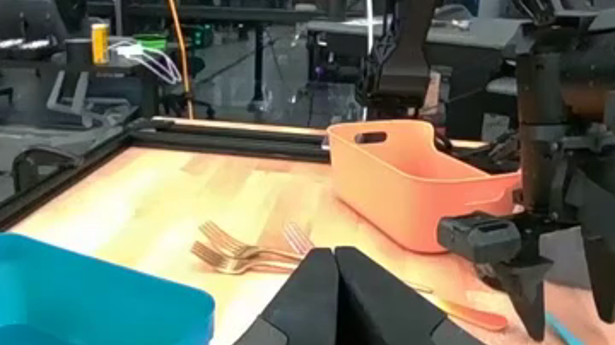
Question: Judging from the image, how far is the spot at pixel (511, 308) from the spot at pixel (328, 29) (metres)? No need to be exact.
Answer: Just about 0.92 m.

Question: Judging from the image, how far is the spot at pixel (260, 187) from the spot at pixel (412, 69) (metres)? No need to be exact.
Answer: Just about 0.24 m.

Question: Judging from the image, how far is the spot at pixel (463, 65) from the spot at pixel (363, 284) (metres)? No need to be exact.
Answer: Just about 1.05 m.

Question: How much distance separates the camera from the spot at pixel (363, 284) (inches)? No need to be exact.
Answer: Roughly 3 in.

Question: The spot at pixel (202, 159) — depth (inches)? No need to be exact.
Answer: 30 in from the camera.

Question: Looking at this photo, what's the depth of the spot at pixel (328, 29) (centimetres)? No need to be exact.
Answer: 125 cm.

